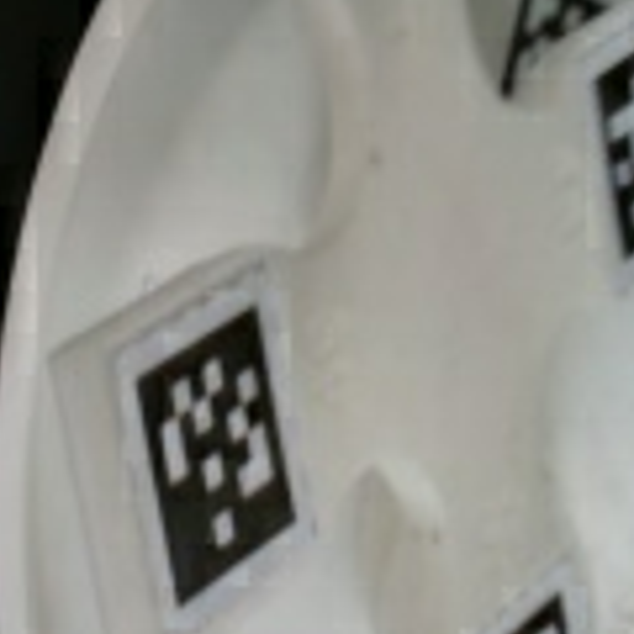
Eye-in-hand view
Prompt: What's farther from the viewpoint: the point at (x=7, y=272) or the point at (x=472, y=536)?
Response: the point at (x=7, y=272)

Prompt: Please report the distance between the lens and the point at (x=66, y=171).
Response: 16.2 cm

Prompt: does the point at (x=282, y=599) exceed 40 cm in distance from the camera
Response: no

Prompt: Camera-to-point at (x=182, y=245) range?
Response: 17.7 cm

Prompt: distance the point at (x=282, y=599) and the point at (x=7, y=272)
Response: 7.4 cm

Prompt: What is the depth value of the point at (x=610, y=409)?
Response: 19.3 cm

